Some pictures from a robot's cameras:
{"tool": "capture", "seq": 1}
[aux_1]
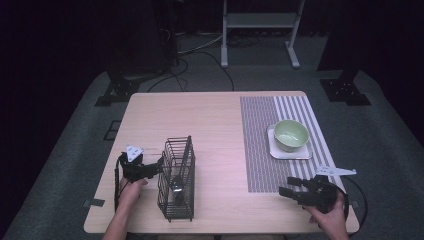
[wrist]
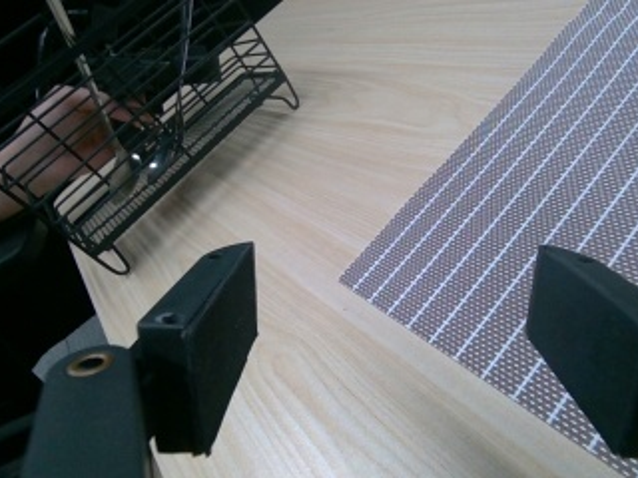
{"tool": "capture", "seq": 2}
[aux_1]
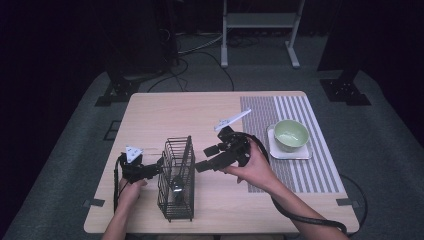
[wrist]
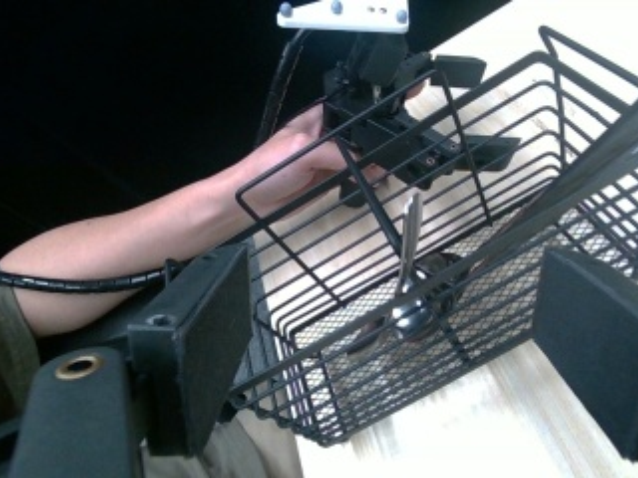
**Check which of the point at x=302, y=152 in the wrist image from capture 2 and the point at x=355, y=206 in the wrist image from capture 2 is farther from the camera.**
Out of the point at x=302, y=152 in the wrist image from capture 2 and the point at x=355, y=206 in the wrist image from capture 2, the one further from the camera is the point at x=355, y=206 in the wrist image from capture 2.

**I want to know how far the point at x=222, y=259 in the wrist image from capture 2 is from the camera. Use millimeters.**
Looking through the camera, the point at x=222, y=259 in the wrist image from capture 2 is about 91 millimetres away.

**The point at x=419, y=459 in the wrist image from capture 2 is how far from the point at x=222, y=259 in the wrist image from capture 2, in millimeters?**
Measured in 3D, the distance from the point at x=222, y=259 in the wrist image from capture 2 to the point at x=419, y=459 in the wrist image from capture 2 is 212 millimetres.

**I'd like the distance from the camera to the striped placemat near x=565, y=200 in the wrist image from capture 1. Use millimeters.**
Relative to the camera, the striped placemat near x=565, y=200 in the wrist image from capture 1 sits at a depth of 177 millimetres.

